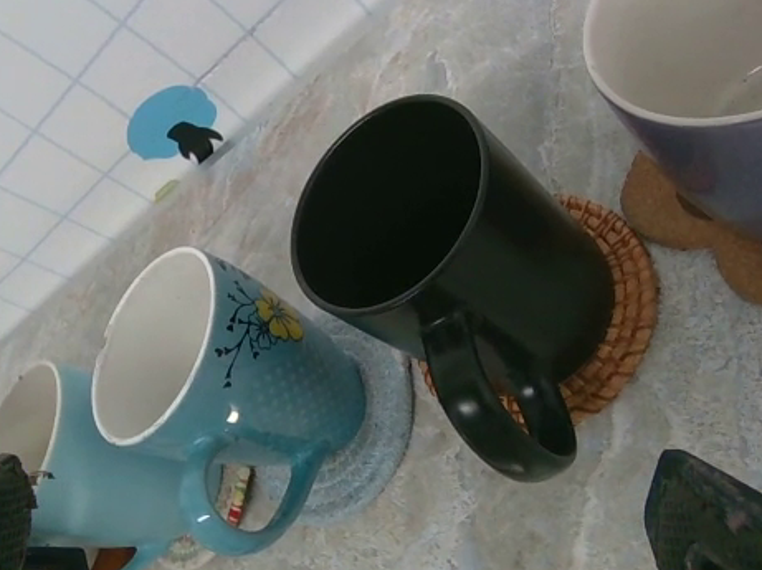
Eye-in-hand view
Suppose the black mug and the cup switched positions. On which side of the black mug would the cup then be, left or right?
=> right
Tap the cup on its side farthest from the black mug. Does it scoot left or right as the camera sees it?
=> right
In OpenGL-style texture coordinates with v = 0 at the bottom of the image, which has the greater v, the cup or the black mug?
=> the black mug
